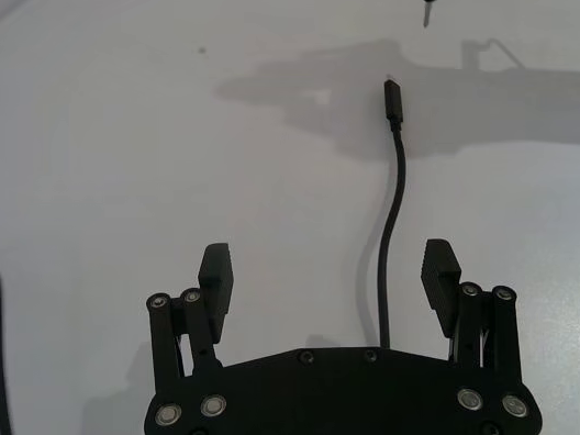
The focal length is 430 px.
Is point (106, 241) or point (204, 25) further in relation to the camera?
point (204, 25)

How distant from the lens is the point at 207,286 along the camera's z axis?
0.523 feet

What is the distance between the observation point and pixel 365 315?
0.790 feet

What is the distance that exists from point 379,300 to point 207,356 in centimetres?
12.6

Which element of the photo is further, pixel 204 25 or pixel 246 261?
pixel 204 25

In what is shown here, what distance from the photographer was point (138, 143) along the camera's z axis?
0.314m

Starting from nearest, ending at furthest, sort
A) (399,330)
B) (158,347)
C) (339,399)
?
(339,399) → (158,347) → (399,330)

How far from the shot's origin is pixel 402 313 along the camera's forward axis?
9.27 inches

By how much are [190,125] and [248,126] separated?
0.140ft

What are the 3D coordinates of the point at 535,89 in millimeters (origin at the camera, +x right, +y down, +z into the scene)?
(171, -89, 293)

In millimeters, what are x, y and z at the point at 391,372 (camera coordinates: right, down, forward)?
(26, 41, 110)

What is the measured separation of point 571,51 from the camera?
30.8 cm

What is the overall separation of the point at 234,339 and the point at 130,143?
6.44 inches

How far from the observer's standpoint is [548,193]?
251mm

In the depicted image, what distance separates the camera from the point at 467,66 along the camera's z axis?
1.021 feet

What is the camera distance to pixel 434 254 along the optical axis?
6.50 inches

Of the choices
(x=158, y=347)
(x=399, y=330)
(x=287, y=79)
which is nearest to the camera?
(x=158, y=347)

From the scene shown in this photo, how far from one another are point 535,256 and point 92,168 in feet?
0.955

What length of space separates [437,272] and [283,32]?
0.892 feet

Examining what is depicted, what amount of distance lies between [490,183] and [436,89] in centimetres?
8.5

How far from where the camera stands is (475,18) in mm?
338

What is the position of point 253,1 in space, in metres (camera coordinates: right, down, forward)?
(-0.032, -0.189, 0.383)

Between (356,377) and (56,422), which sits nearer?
(356,377)
